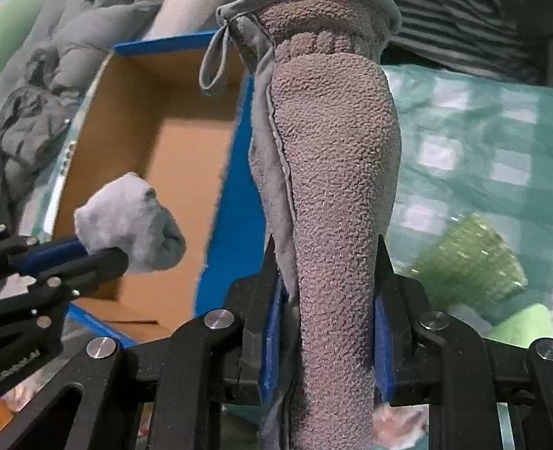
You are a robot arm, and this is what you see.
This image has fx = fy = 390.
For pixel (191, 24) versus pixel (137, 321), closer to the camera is pixel (137, 321).
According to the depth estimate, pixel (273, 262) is 0.108 meters from the camera.
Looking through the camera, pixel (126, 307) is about 0.461 meters away.
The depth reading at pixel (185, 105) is 0.477 meters.
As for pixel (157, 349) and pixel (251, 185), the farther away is pixel (251, 185).
